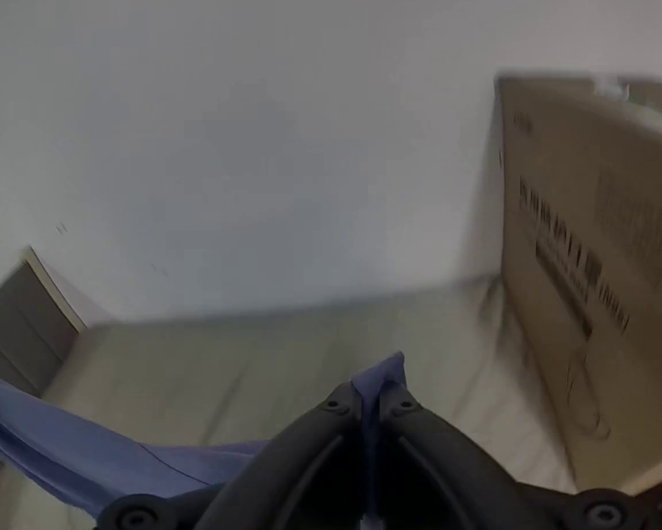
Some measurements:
Q1. how much behind the spot at (542, 265) is the spot at (146, 327)
(in m) Reply in plain English.
A1. The spot at (146, 327) sits 0.479 m further back.

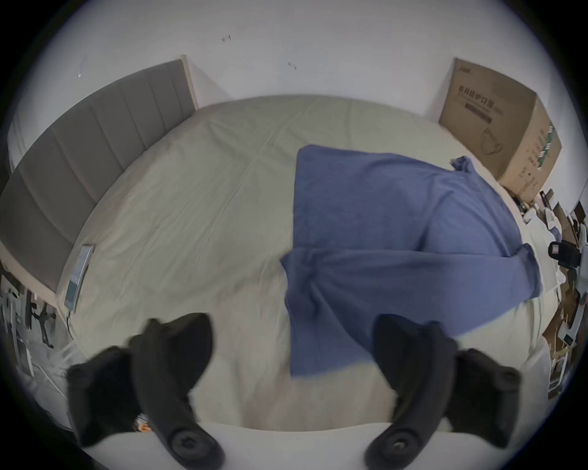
Q2. how much behind the spot at (348, 142) is the spot at (294, 119)
(in m) Reply in plain English.
A2. The spot at (294, 119) sits 0.094 m further back.

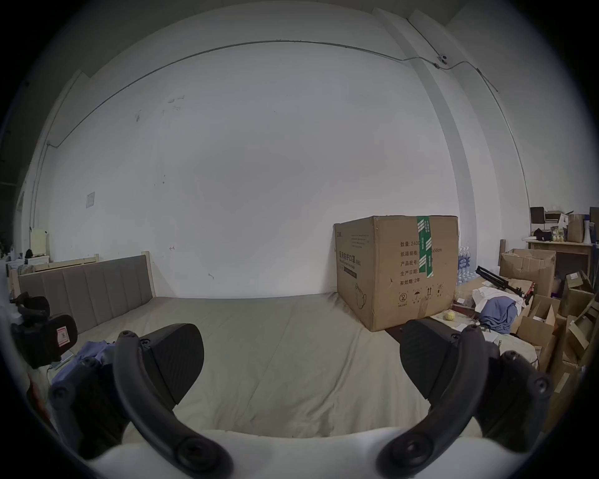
Q3. how much behind the spot at (292, 332) is the spot at (250, 190)
(in m) Reply in plain English.
A3. The spot at (250, 190) sits 0.498 m further back.

